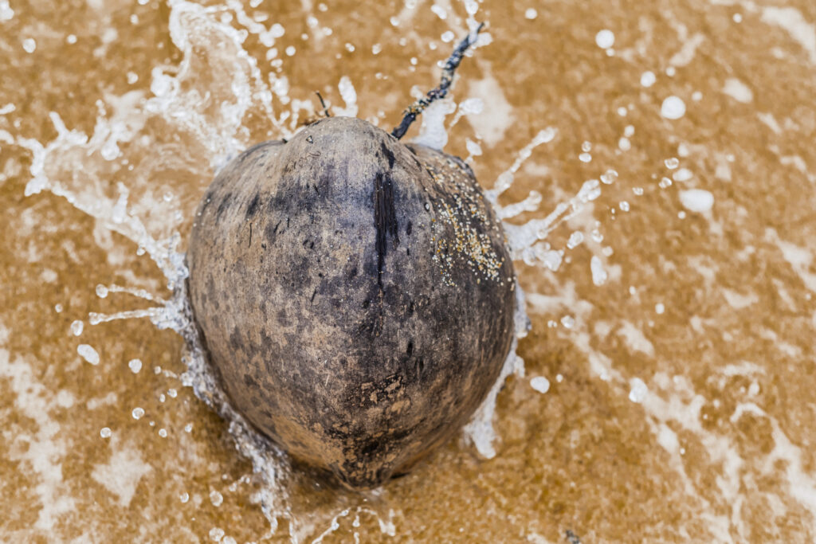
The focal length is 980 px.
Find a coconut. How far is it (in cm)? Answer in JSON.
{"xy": [353, 295], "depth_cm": 52.4}
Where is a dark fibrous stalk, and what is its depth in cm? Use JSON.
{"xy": [441, 85], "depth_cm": 66.9}
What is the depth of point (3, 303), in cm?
68.0
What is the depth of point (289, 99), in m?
0.74
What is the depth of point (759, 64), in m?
0.80
